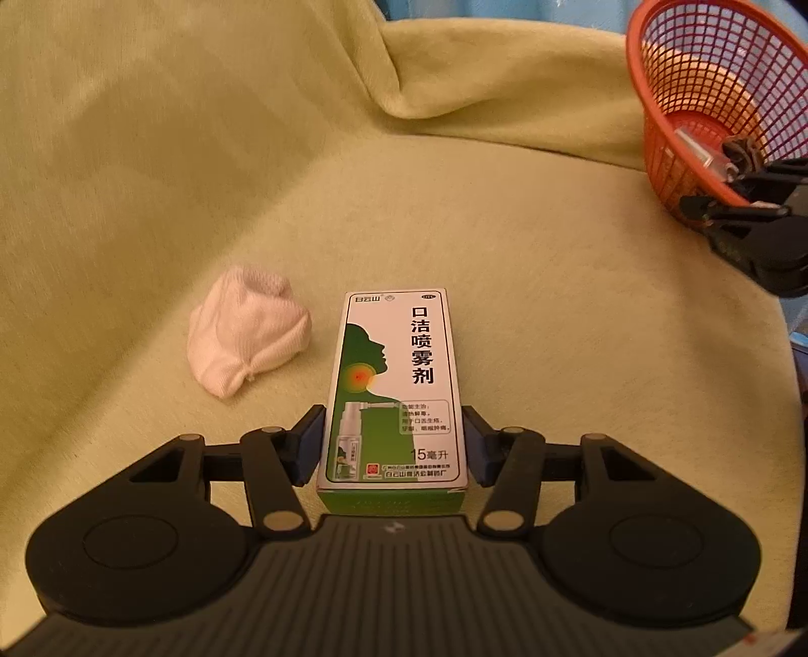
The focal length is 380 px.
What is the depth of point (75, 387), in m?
0.184
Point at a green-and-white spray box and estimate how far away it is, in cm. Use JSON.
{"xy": [394, 448], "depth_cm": 12.5}
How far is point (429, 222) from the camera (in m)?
0.320
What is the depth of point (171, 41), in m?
0.184
